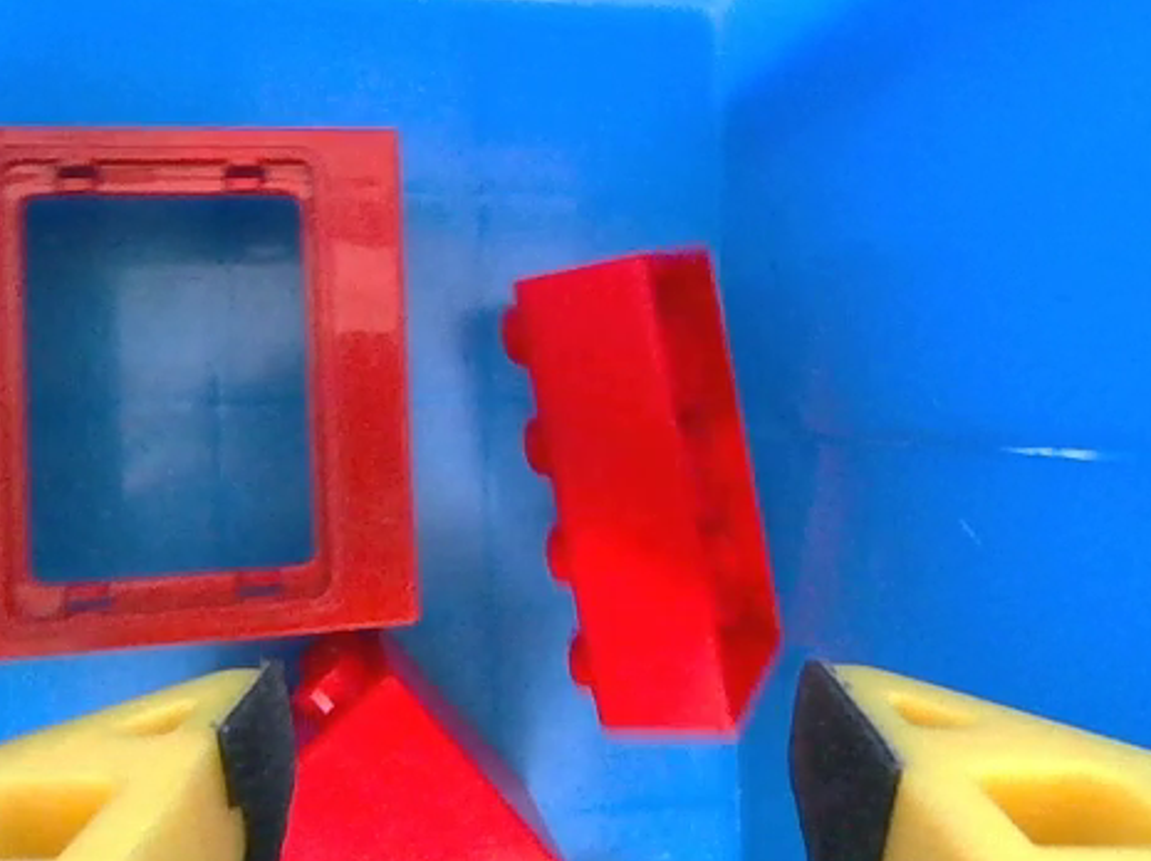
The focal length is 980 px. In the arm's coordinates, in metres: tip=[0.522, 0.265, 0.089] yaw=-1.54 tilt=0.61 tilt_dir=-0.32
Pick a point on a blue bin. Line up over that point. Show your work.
Blue bin: at (1085, 231)
Spot straight below the gripper: (448, 616)
Error right in the image ≈ 0.055 m
Error up in the image ≈ 0.047 m
Image right, in the arm's axes = (cos(yaw), sin(yaw)) = (cos(-1.54), sin(-1.54)) = (0.031, -1.000)
Image up, in the arm's axes = (-sin(yaw), cos(yaw)) = (1.000, 0.031)
Move = error right × image right + error up × image up = 0.055 × (0.031, -1.000) + 0.047 × (1.000, 0.031) = (0.049, -0.054) m
New position = tip + move = (0.522, 0.265) + (0.049, -0.054) = (0.571, 0.211) m
Length of the move = √(0.049² + (-0.054)²) = 0.073 m
Already lined up (within 0.02 m)? 0.073 ≥ 0.02, so no
